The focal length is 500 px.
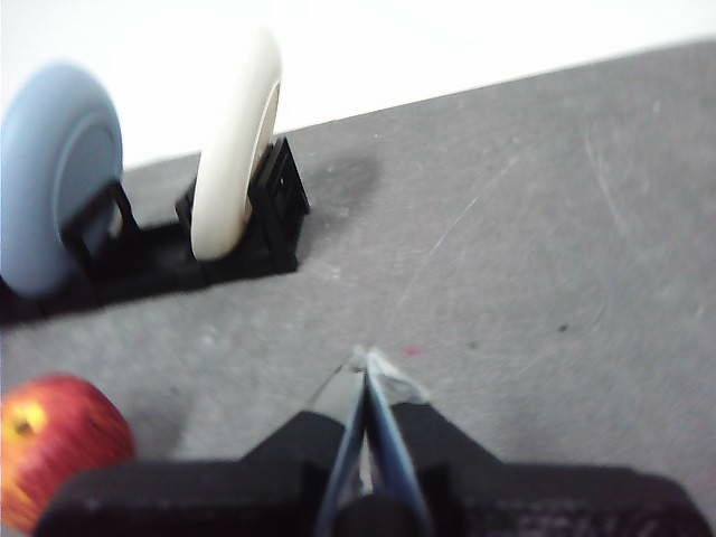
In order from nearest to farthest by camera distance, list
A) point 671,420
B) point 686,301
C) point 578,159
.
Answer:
point 671,420
point 686,301
point 578,159

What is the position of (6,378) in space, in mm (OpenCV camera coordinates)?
(-281, 87, 394)

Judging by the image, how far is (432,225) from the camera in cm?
43.4

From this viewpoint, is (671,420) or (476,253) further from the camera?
(476,253)

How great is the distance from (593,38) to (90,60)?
0.718 meters

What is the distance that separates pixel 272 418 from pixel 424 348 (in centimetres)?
10.0

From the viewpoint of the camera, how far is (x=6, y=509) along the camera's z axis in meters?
0.232

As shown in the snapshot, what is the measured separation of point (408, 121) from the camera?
0.672 m

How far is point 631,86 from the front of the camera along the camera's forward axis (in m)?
0.585

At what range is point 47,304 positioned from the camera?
447 mm

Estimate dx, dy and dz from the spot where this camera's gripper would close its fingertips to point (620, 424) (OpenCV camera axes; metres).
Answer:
(0.119, 0.048, 0.104)

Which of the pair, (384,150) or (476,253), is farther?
(384,150)

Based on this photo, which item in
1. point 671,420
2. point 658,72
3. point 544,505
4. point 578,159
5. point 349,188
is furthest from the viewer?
point 658,72

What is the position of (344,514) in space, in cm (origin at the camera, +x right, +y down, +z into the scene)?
(-0.4, 3.8, 7.8)

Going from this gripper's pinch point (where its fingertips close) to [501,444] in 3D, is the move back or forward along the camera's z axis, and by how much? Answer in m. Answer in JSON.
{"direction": "forward", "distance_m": 0.111}

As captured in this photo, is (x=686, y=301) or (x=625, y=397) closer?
(x=625, y=397)

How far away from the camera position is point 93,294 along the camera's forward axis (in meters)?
0.443

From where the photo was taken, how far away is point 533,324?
1.001ft

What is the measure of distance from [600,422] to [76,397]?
26.0 centimetres

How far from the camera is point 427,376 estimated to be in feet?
0.958

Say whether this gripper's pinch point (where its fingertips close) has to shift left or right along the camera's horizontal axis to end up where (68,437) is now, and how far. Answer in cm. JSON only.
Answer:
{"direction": "left", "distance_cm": 14.5}

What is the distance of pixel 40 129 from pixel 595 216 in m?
0.414

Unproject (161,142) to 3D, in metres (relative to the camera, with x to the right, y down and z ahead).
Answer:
(-0.323, -0.196, 0.797)

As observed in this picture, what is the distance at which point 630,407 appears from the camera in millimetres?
244

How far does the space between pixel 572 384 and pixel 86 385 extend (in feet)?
0.838

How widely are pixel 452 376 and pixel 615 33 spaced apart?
0.640 meters

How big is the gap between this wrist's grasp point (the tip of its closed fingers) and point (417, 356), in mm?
178
